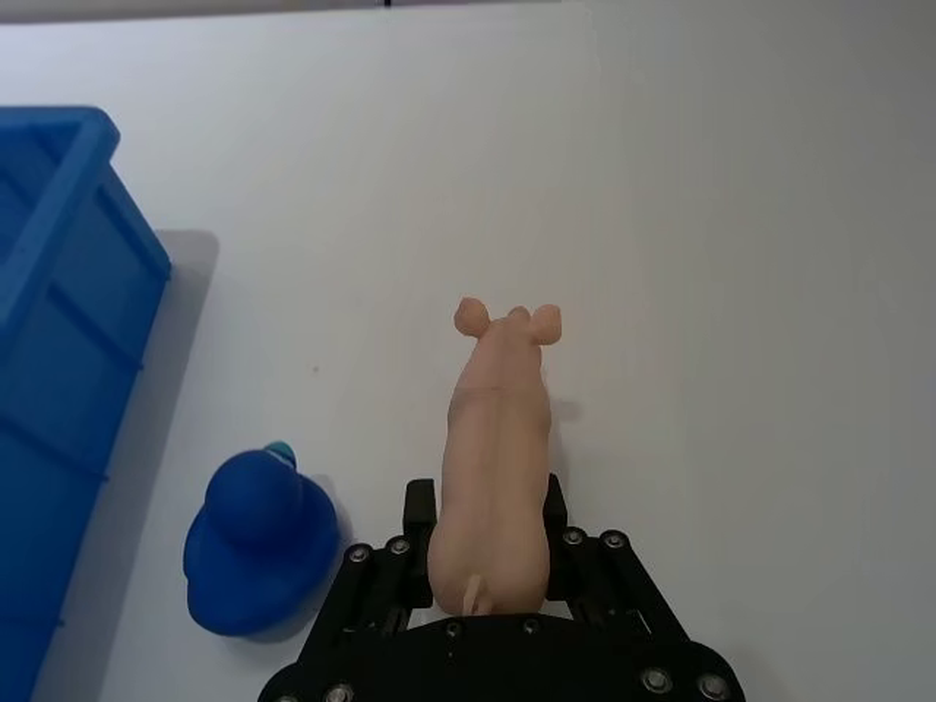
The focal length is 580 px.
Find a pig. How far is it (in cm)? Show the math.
Position in the image: (496, 440)
Opposite edges: (444, 455), (549, 460)
Size in pixels = √((549 − 444)² + (460 − 455)²) = 105 px
Real size ≈ 2.9 cm
Distance from the camera = focal length × real size ÷ size in pixels = 580 × 2.9 ÷ 105 = 16.0 cm
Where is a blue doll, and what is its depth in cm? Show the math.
Position in the image: (265, 546)
Opposite edges: (223, 635), (295, 467)
Size in pixels = √((295 − 223)² + (635 − 467)²) = 183 px
Real size ≈ 5.0 cm
Distance from the camera = focal length × real size ÷ size in pixels = 580 × 5.0 ÷ 183 = 15.8 cm
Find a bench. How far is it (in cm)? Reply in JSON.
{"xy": [731, 220], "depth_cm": 27.2}
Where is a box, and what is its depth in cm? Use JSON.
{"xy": [59, 293], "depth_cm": 18.5}
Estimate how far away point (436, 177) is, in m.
0.294
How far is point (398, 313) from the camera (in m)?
0.246
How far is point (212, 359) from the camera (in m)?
0.235
